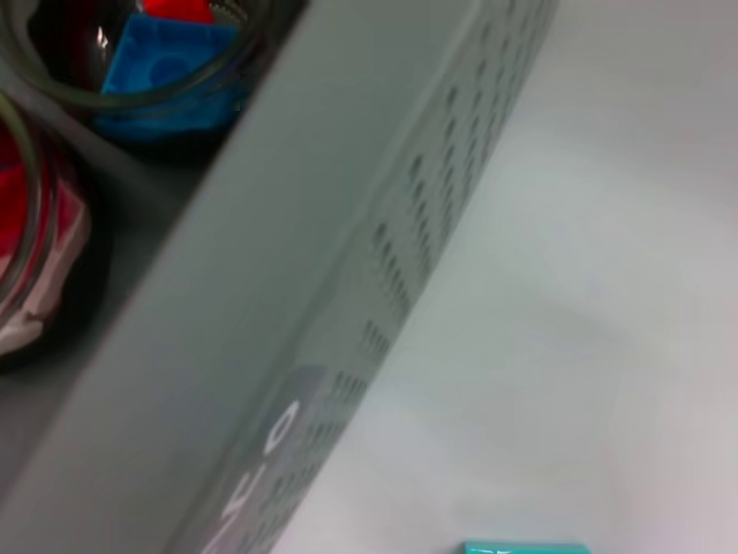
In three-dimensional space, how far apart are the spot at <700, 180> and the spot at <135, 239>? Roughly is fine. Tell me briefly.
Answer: They're about 160 mm apart.
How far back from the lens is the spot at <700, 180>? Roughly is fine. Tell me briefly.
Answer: The spot at <700, 180> sits about 193 mm away.
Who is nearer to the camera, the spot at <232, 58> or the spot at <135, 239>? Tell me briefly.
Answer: The spot at <232, 58>, by the look of it.
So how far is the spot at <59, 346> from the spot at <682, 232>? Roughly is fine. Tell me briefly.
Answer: That's roughly 173 mm.
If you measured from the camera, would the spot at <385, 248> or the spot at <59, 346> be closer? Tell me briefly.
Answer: It looks like the spot at <385, 248> is nearer.
